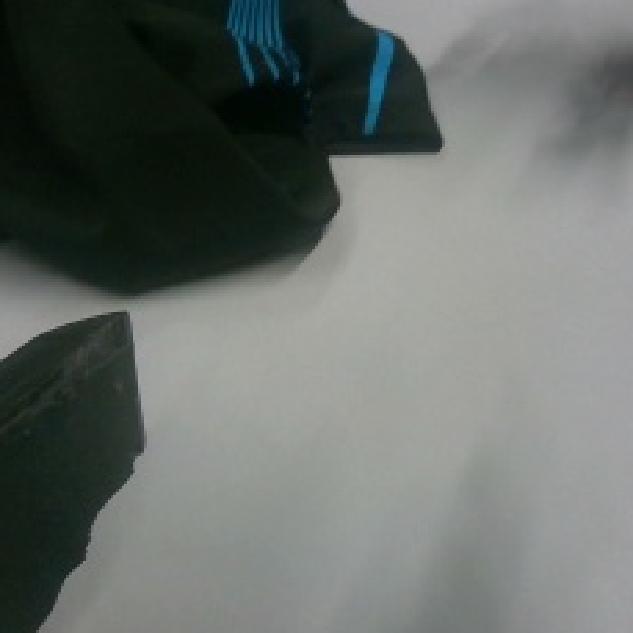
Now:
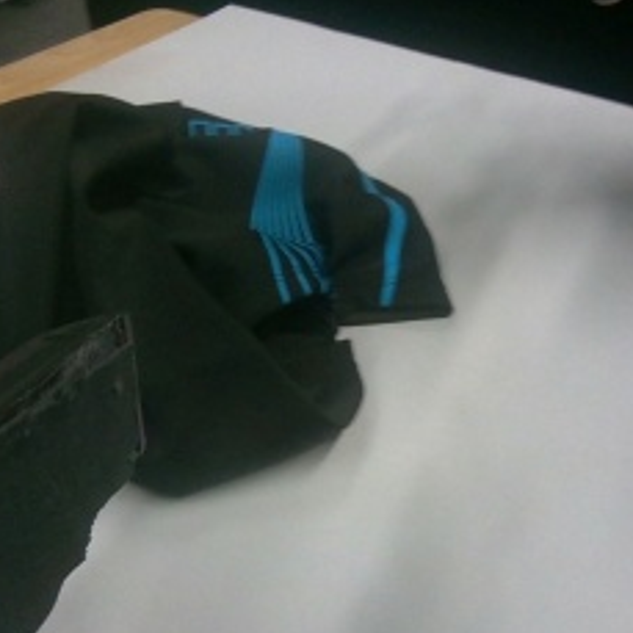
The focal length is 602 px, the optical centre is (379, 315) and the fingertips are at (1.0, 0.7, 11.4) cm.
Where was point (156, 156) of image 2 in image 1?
out of view
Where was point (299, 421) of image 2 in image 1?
[269, 218]
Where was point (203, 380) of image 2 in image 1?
[154, 155]
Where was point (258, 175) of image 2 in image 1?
out of view
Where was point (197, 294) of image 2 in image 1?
[150, 66]
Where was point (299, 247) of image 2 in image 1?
[272, 47]
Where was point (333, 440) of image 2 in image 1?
[304, 255]
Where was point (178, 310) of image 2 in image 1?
[126, 81]
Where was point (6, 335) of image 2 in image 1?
out of view
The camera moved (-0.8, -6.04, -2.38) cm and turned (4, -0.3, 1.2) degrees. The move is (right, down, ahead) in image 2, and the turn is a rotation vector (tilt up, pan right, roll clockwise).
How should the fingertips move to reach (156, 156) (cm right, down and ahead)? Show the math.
In image 1: out of view, so can't triangulate
Estimated depth ≈ 27.4 cm
Right of the camera = (x − centre x) × depth / focal length = (156 − 379) × 27.4 / 602 = -10.1 cm
Down from the camera = (y − centre y) × depth / focal length = (156 − 315) × 27.4 / 602 = -7.2 cm
From the fingertips = (right, down, depth) − fingertips = (-10.1, -7.2, 27.4) − (1.0, 0.7, 11.4) = (-11.1, -7.9, 16.0) cm
Between the fingers? no
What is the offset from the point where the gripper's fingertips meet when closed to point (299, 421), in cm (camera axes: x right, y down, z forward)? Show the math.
In image 1: (269, 218)
Lens distortion: small
With the camera's turn undone = (269, 218) rotated by (-4, 0.3, -1.2) degrees = (272, 263)
Parallax in y = 263 − 421 = -158 px
Pixels from centre = 263 − 315 = -52 px
Depth = (focal length × move down − pixels from centre × move ahead) / parallax = (602 × (-6.04) − (-52) × (-2.38)) / (-158) = (-3636.08 − 123.76) / (-158) = -3759.84 / (-158) = 23.8 cm
Right of the camera = (x − centre x) × depth / focal length = (299 − 379) × 23.8 / 602 = -3.2 cm
Down from the camera = (y − centre y) × depth / focal length = (421 − 315) × 23.8 / 602 = 4.2 cm
From the fingertips = (right, down, depth) − fingertips = (-3.2, 4.2, 23.8) − (1.0, 0.7, 11.4) = (-4.2, 3.5, 12.4) cm
Between the fingers? no
